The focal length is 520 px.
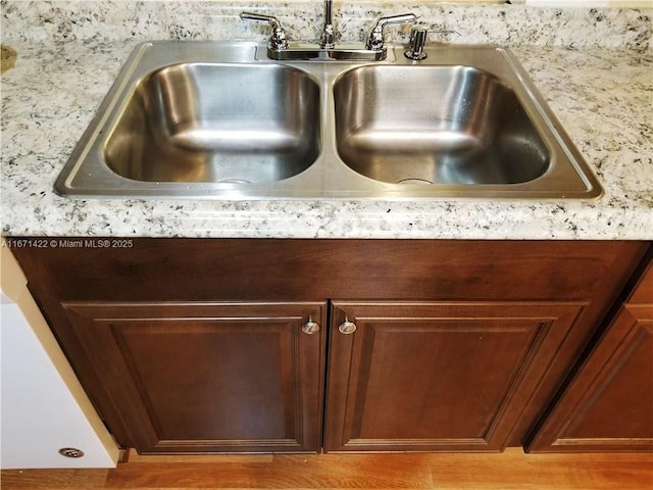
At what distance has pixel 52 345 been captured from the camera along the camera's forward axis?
90 cm

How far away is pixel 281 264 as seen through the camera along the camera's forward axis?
79 cm

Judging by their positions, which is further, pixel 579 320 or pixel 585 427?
pixel 585 427

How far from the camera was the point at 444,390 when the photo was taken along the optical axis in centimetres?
105

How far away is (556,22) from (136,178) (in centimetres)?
95

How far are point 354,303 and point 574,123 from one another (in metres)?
0.50

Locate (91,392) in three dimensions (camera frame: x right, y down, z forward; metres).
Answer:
(-0.48, 0.30, 1.05)

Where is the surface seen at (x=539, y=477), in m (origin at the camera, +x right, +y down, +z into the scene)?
(0.55, 0.60, 1.33)

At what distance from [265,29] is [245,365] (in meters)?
0.72

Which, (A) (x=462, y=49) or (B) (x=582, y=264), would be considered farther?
(A) (x=462, y=49)

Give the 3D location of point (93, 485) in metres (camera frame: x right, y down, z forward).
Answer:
(-0.59, 0.60, 1.30)

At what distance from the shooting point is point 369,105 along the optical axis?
1.14 metres

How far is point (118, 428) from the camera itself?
46.1 inches

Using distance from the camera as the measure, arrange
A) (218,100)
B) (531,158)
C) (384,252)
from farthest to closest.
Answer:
(218,100), (531,158), (384,252)

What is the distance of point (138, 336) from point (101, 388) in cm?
21

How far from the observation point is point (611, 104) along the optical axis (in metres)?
0.95

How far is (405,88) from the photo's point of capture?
3.67 ft

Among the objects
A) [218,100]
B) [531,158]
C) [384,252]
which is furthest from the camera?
[218,100]

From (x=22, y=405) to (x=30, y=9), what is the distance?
810 mm

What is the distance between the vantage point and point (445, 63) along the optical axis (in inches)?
43.2

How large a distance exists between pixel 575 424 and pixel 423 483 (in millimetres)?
402

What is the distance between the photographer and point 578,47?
115 centimetres

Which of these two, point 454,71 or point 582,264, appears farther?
point 454,71
